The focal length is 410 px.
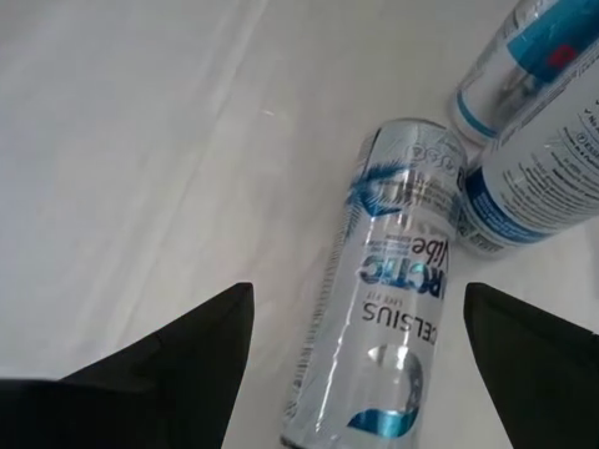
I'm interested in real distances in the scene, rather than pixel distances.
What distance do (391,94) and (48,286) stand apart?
225 mm

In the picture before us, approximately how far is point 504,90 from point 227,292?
199 mm

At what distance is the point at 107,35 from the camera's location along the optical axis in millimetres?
253

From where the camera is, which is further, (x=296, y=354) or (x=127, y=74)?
(x=127, y=74)

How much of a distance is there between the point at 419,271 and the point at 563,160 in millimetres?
68

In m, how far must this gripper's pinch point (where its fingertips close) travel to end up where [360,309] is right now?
0.052

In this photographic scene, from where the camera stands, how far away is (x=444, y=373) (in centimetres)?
20.7

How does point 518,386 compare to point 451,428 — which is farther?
point 451,428

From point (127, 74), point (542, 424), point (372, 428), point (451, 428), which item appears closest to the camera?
point (542, 424)

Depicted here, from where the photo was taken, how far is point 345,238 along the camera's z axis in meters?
0.180

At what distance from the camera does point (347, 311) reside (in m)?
0.160

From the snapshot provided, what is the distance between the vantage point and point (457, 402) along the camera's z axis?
0.202 metres

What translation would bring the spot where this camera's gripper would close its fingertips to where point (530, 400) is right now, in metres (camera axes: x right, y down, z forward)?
(0.029, 0.014, -0.034)

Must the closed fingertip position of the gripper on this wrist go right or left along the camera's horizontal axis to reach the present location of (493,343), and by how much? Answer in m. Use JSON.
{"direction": "right", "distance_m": 0.028}

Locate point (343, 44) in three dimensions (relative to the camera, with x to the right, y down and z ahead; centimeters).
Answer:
(3.0, -12.2, 27.3)

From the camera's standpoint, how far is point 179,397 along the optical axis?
0.065 metres

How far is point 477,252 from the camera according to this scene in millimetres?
222

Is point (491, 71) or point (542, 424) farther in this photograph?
point (491, 71)

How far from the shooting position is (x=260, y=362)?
0.199 meters

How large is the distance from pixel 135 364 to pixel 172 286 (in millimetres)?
148

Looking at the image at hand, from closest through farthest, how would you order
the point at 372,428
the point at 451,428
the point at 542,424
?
the point at 542,424, the point at 372,428, the point at 451,428

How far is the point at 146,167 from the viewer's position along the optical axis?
0.743 ft

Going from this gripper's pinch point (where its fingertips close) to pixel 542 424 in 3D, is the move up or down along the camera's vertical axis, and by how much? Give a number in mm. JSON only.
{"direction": "down", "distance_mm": 17}

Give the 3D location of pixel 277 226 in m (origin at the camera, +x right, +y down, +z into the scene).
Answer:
(-0.012, 0.001, 0.224)

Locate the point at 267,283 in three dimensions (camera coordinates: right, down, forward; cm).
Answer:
(-1.6, 3.1, 21.2)

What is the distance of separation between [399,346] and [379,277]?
0.028 meters
